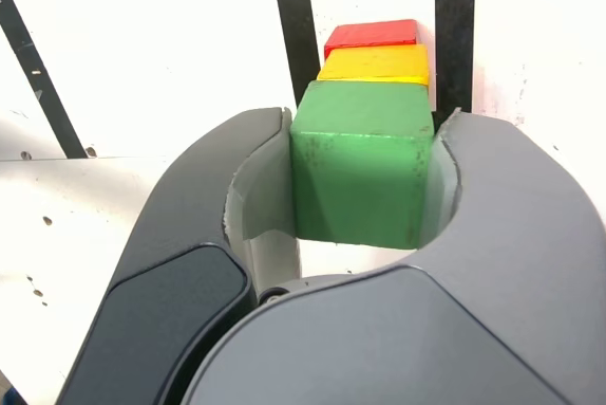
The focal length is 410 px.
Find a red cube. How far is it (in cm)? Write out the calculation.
Pixel: (371, 36)
Opposite edges: (325, 43), (418, 27)
Span in pixels = √((418 - 325)² + (43 - 27)²) = 94 px
Physical span ≈ 4.5 cm
Depth = focal length · physical span / span in pixels = 410 · 4.5 / 94 = 19.6 cm
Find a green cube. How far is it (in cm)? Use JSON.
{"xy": [362, 173], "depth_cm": 10.6}
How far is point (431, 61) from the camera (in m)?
0.216
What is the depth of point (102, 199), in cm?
33.0
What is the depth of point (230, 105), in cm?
25.8
